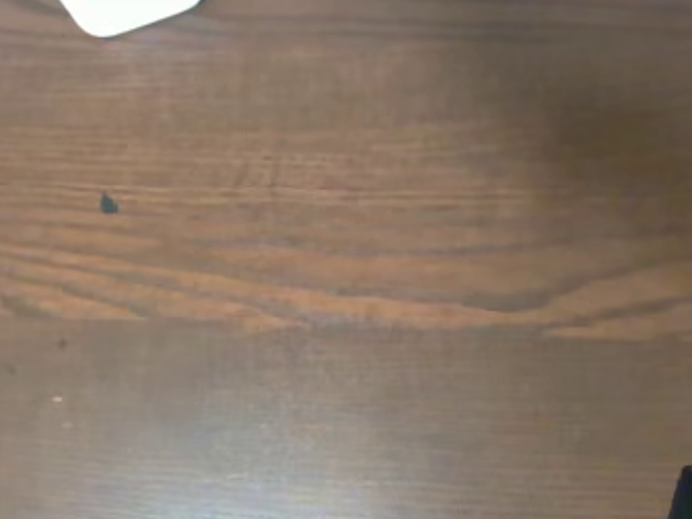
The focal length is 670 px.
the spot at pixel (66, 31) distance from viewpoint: 473mm
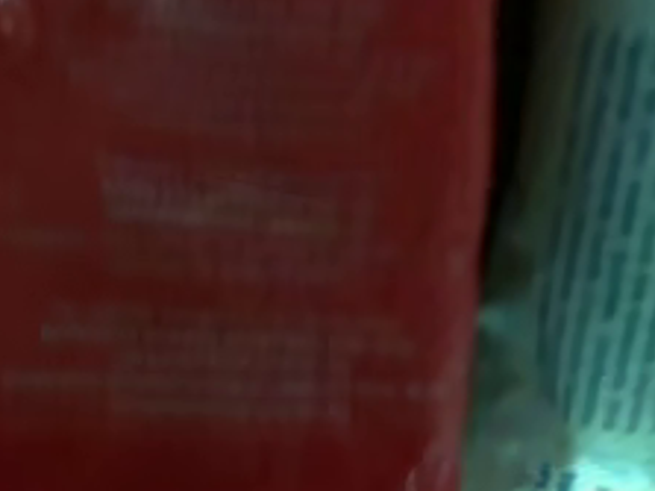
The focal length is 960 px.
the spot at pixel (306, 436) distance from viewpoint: 87mm
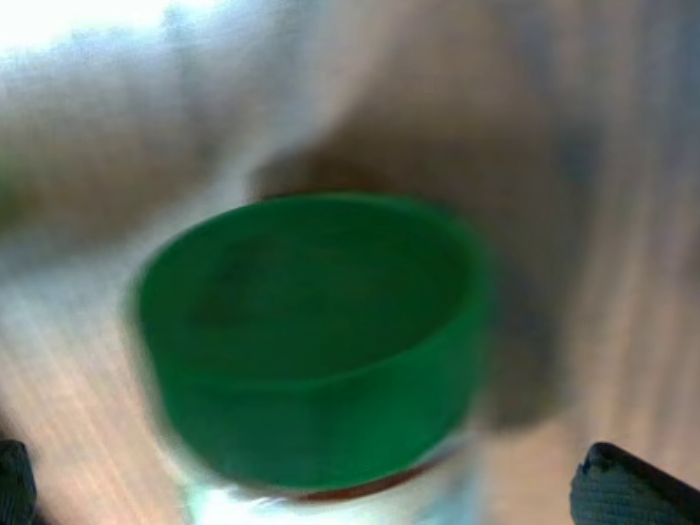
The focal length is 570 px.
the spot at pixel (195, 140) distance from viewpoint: 131mm
